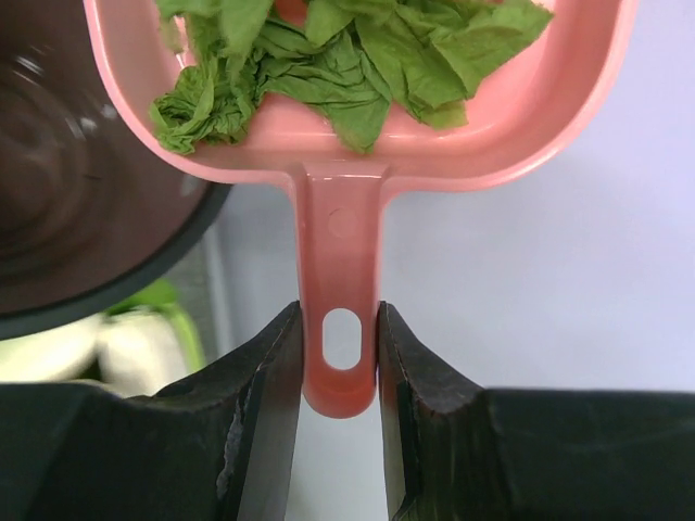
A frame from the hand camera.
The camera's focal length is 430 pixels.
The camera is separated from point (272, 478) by 0.086m.
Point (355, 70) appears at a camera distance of 0.125m.
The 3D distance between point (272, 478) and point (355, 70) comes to 0.109m.
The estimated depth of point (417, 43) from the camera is 0.118m.
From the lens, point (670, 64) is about 0.222m away.
